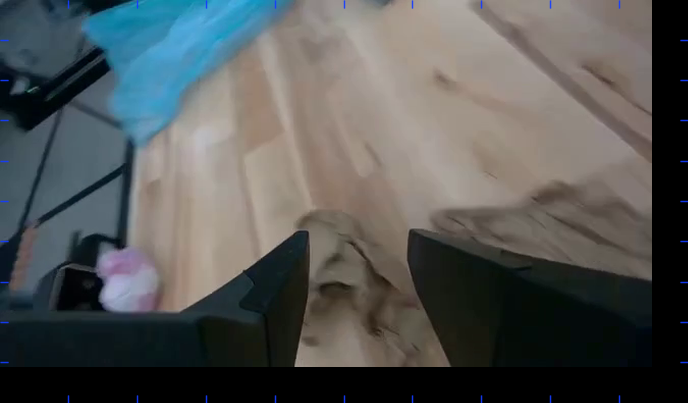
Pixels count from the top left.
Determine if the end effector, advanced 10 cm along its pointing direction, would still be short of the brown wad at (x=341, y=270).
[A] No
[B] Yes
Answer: [A] No
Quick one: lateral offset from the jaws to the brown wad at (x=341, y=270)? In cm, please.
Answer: left by 0.3 cm
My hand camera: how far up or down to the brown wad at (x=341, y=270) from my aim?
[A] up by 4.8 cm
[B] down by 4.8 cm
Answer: [B] down by 4.8 cm
